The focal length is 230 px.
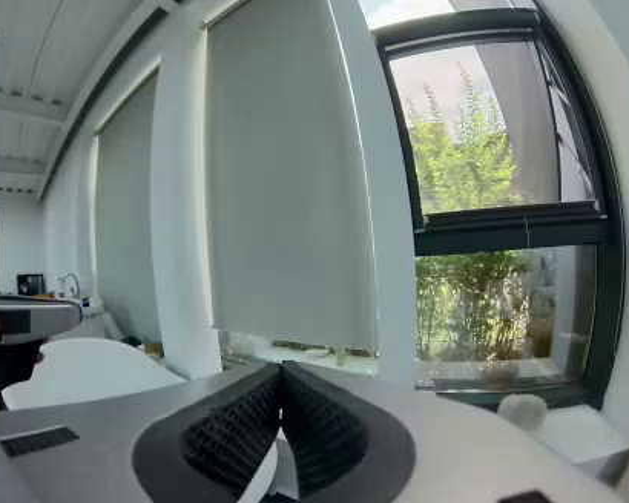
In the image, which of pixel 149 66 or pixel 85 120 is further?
pixel 85 120

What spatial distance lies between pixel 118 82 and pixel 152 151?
133.1 centimetres

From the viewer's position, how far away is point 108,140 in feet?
5.53

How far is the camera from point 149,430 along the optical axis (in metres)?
0.05

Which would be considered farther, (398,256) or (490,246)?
(490,246)

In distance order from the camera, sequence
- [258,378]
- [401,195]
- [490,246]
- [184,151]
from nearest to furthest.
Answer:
[258,378]
[401,195]
[490,246]
[184,151]

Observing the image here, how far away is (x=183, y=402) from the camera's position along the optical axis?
0.07m

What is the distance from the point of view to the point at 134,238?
1.48 m

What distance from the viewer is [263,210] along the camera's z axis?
0.94 meters

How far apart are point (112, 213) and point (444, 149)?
8.186ft

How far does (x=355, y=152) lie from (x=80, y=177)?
3.10 m

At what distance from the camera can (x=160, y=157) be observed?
0.99m

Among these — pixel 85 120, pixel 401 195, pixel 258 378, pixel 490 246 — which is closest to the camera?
pixel 258 378

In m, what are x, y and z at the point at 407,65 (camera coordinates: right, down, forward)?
(0.429, -0.794, 0.827)

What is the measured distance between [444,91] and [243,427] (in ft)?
3.82

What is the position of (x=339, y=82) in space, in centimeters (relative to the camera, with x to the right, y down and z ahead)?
(11.5, -64.5, 77.6)

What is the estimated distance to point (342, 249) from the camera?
0.81 metres

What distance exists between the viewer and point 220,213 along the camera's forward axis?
105.6 cm

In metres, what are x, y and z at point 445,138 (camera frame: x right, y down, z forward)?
(0.520, -0.428, 0.810)

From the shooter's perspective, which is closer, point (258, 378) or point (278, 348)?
point (258, 378)

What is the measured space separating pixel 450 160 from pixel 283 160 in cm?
65.3

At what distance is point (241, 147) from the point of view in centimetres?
98.3

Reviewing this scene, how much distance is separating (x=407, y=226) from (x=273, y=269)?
1.856 ft
